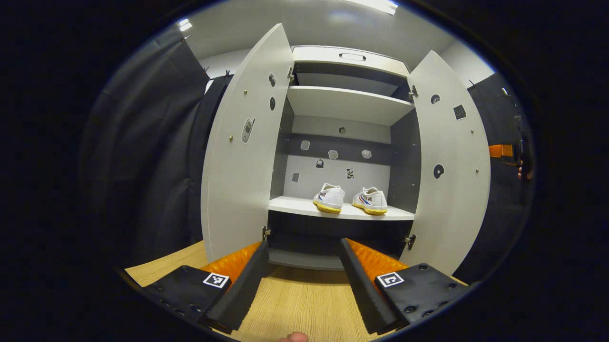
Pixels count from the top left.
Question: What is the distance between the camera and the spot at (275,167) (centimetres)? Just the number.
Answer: 53.7

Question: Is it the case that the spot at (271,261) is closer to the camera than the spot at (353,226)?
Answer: yes

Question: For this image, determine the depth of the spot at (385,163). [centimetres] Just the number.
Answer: 67.4

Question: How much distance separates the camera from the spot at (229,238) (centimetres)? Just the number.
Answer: 22.0

